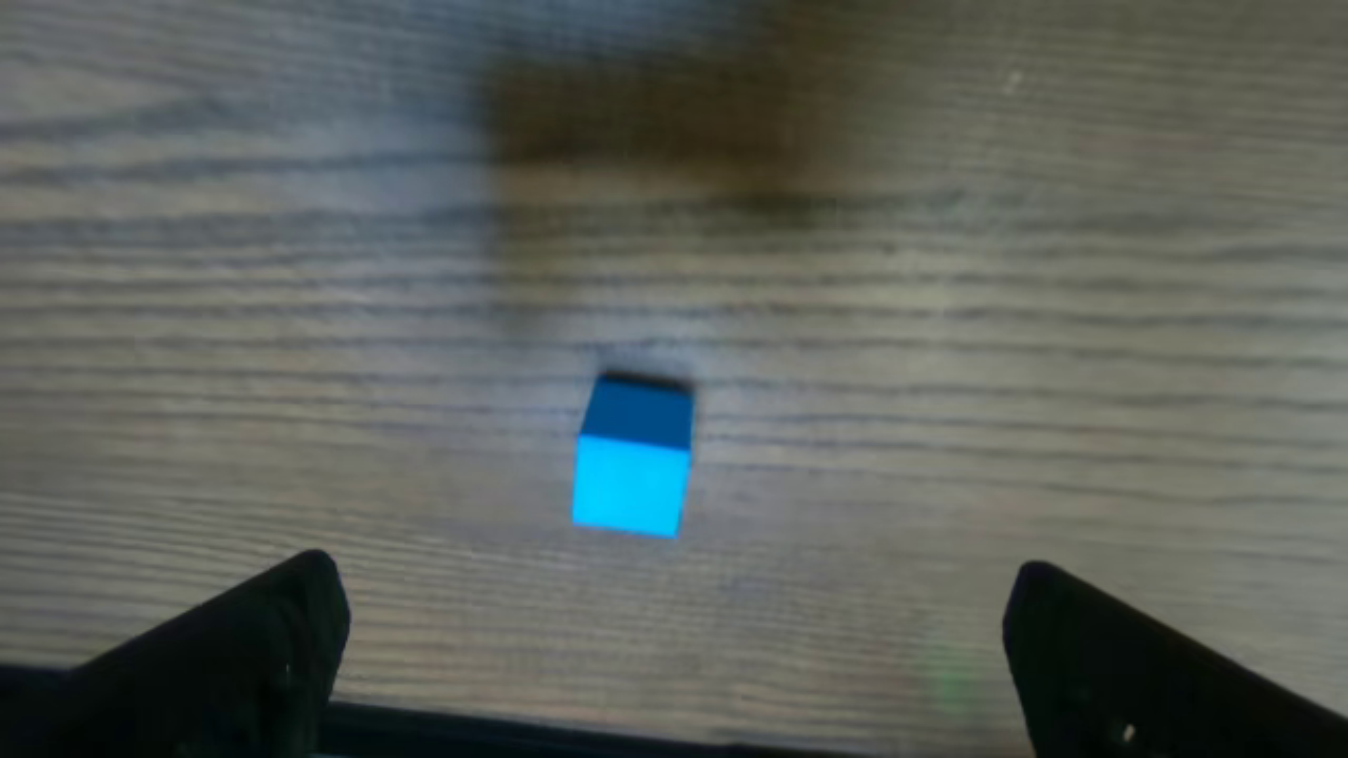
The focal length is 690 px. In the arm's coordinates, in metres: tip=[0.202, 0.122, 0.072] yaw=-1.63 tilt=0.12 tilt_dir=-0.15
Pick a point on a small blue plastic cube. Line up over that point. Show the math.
Small blue plastic cube: at (632, 468)
Spot straight below the gripper: (696, 337)
Error right in the image: about -0.016 m
Error up in the image: about -0.023 m
Image right, in the arm's axes = (cos(yaw), sin(yaw)) = (cos(-1.63), sin(-1.63)) = (-0.059, -0.998)
Image up, in the arm's axes = (-sin(yaw), cos(yaw)) = (0.998, -0.059)
Move = error right * image right + error up * image up = -0.016 * (-0.059, -0.998) + (-0.023) * (0.998, -0.059) = (-0.022, 0.017) m
Target = tip + move = (0.202, 0.122) + (-0.022, 0.017) = (0.180, 0.139) m
Distance to move = sqrt((-0.022)^2 + 0.017^2) = 0.028 m
Lined up before moving (within 0.02 m)? 0.028 >= 0.02, so no
